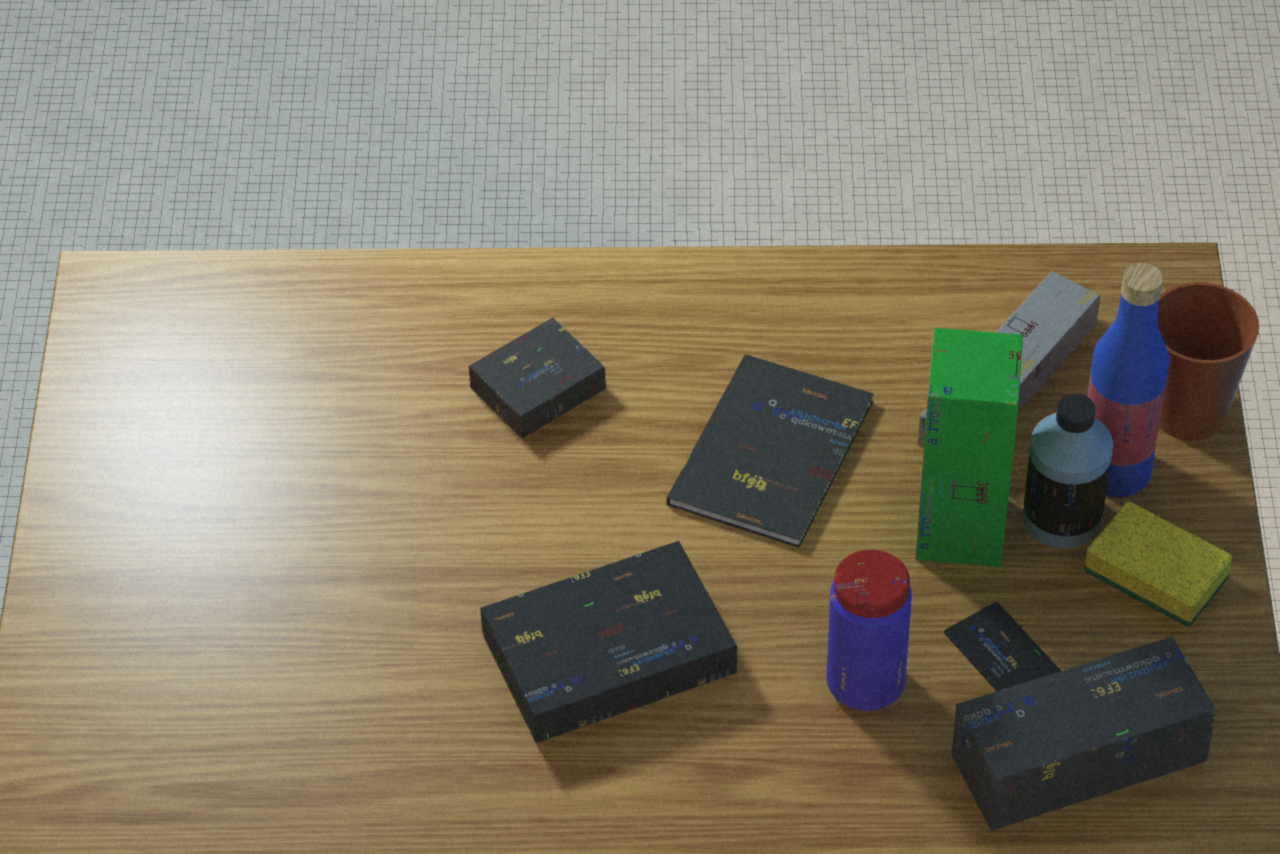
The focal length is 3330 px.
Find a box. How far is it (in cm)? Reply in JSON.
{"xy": [968, 446], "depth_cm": 256.7}
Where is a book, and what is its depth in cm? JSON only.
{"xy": [770, 450], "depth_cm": 274.6}
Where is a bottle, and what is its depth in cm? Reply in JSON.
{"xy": [1131, 380], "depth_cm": 261.4}
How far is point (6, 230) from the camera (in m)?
4.104
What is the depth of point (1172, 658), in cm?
252.9
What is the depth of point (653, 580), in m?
2.626
